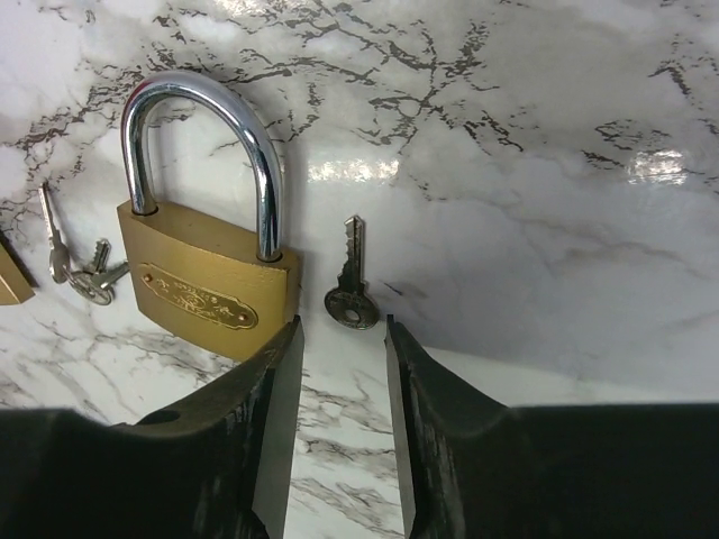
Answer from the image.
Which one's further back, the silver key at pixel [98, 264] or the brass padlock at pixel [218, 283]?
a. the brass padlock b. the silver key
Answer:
b
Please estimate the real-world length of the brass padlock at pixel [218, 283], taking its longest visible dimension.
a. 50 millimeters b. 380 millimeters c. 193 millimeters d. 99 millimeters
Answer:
d
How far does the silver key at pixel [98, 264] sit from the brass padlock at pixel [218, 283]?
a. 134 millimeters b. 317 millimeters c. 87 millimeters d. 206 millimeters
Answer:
c
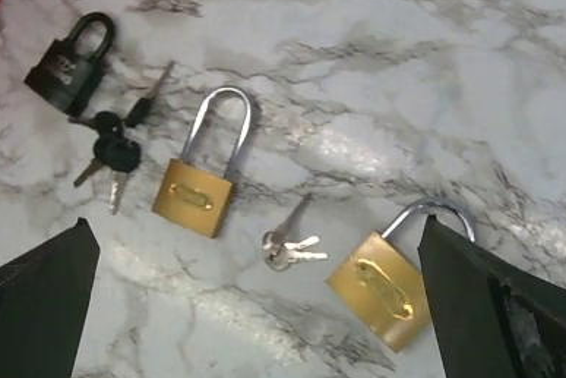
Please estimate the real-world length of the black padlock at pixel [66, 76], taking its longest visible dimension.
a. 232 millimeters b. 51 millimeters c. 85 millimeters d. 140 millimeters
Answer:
c
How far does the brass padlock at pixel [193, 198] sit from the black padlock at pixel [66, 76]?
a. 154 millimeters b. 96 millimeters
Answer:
a
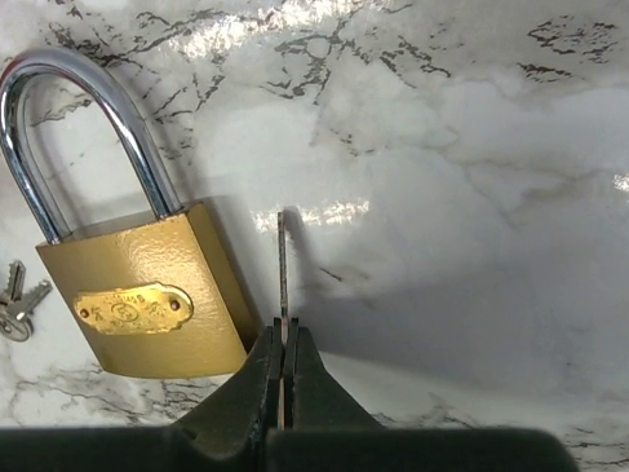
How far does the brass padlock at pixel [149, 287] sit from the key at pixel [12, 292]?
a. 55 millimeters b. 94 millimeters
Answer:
b
